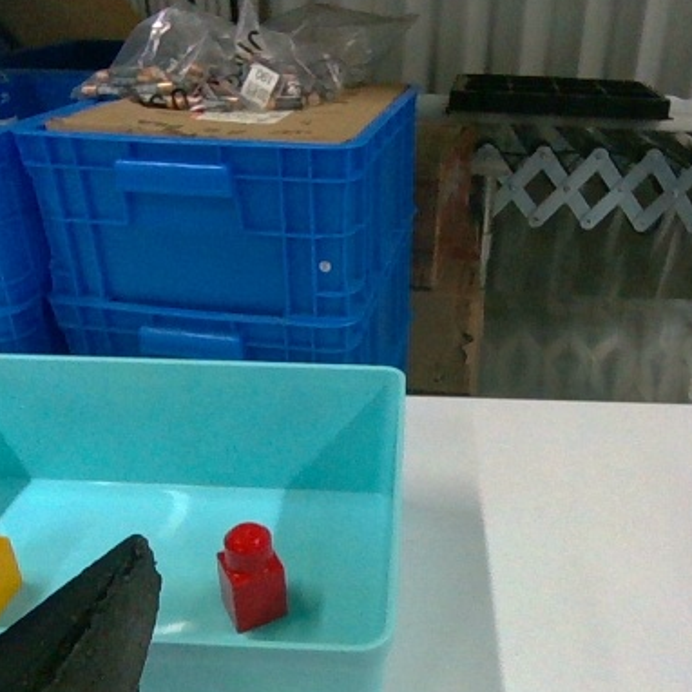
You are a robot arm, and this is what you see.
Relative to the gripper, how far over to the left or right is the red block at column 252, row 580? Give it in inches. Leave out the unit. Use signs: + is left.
3.2

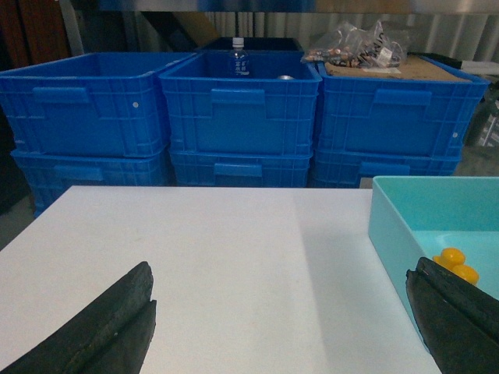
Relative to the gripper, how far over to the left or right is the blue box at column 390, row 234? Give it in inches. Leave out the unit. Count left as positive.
-6.7

